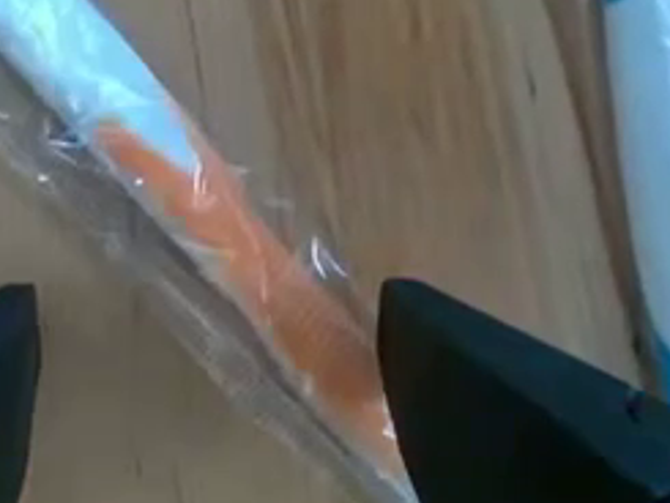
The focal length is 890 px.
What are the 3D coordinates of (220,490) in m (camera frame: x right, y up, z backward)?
(-0.014, -0.028, -0.108)

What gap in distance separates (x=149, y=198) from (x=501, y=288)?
4.8 centimetres

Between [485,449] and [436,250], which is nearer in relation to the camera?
[485,449]

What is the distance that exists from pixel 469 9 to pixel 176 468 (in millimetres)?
69

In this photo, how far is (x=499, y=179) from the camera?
12.2 centimetres

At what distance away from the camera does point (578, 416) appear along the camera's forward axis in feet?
0.255

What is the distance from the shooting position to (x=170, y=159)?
0.100 m

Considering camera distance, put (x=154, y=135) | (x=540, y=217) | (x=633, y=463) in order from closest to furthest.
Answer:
(x=633, y=463)
(x=154, y=135)
(x=540, y=217)

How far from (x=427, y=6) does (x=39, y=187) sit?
2.18 inches

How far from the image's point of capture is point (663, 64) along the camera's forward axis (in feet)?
0.406

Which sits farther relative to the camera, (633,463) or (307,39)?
(307,39)

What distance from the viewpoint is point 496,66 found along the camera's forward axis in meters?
0.122

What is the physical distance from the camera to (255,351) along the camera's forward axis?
0.360 feet

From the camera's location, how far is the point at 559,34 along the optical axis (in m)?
0.126

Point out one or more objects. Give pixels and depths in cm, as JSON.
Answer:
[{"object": "blue-and-white toothbrush", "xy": [668, 107], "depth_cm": 12.4}, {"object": "orange-and-white toothbrush", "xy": [121, 162], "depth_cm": 9.9}]

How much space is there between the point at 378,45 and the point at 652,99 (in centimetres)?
3.6

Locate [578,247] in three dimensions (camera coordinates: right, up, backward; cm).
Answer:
(3.1, 0.1, -12.6)

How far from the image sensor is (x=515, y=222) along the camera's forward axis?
0.123 m
